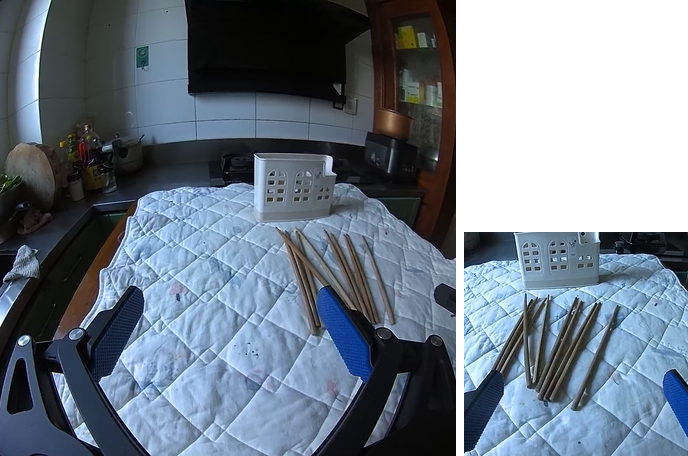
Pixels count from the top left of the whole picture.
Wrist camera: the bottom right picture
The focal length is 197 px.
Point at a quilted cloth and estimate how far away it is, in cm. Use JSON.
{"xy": [646, 323], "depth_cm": 34.7}
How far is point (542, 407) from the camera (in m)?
0.216
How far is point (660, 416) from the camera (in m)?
0.199
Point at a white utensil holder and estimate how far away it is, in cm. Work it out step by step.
Position in the image: (557, 257)
Opposite edges: (518, 259), (599, 254)
Span in the image = √((599 − 518)² + (259 − 254)²) = 81 px
Physical span ≈ 18.9 cm
Depth = focal length × physical span / span in the image = 197 × 18.9 / 81 = 46.0 cm
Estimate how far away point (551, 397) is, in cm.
22.3
